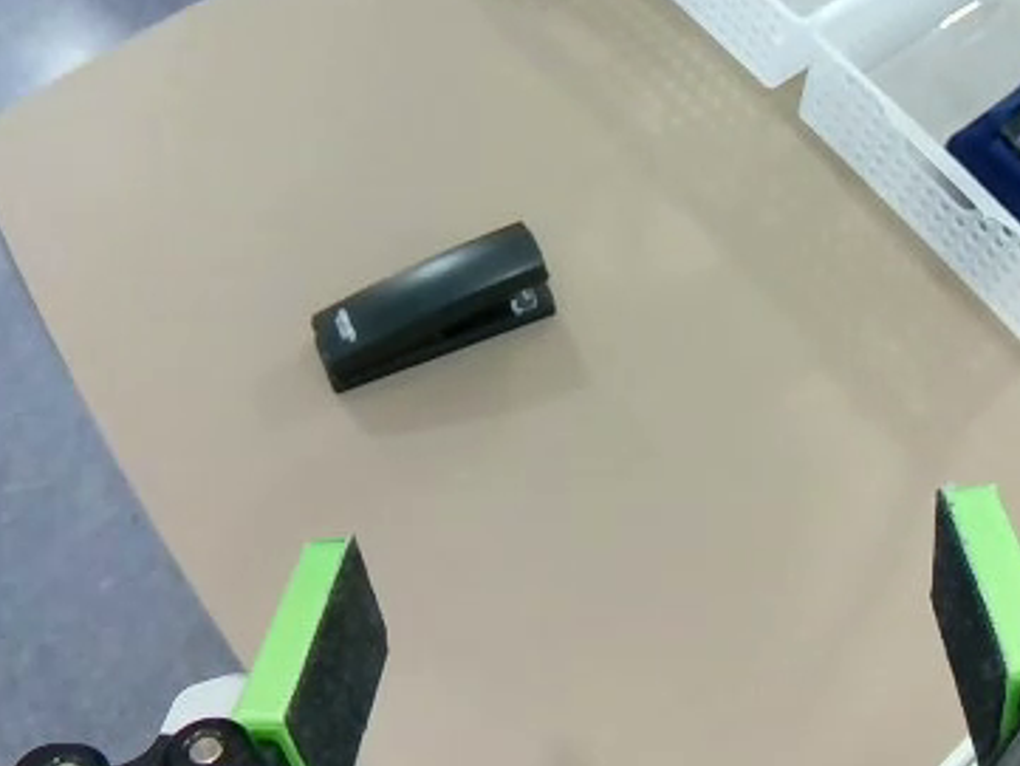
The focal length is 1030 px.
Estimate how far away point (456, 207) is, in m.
0.555
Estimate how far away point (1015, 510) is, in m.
0.494
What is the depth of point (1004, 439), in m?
0.514
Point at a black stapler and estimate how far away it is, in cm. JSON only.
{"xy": [478, 289], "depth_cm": 47.9}
